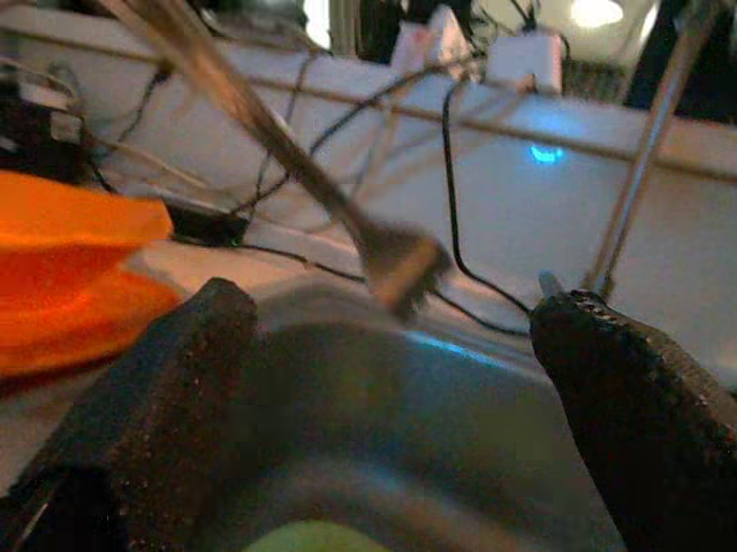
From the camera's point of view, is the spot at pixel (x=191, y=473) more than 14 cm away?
no

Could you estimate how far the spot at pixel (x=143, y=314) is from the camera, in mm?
303

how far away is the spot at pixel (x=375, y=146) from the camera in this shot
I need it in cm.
52.1

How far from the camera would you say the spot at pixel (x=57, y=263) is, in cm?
26.0

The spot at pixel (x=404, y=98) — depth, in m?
0.495

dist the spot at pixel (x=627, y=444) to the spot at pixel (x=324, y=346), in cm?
36.0

